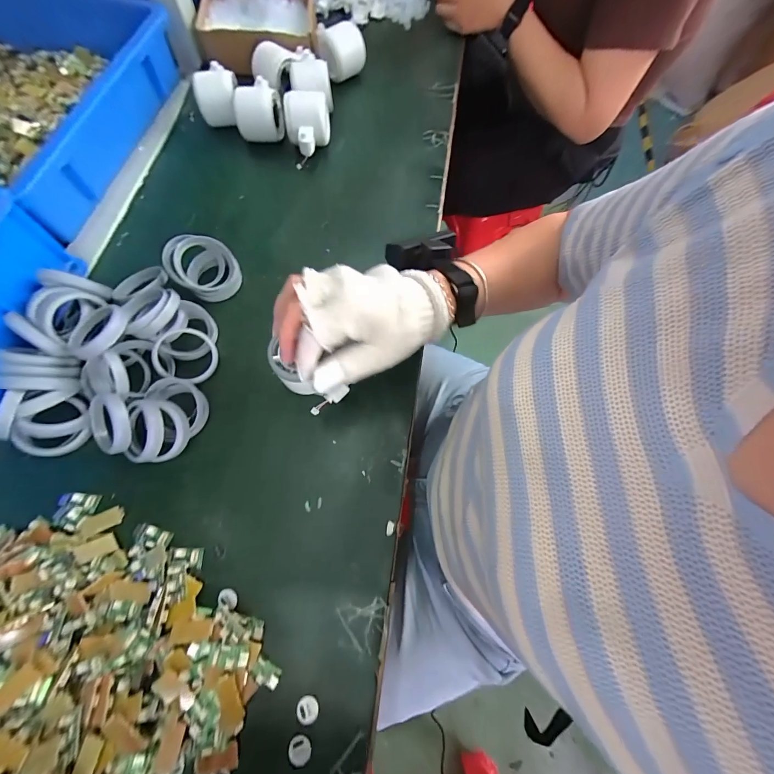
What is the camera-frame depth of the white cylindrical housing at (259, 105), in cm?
46.8
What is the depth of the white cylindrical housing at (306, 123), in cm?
44.9
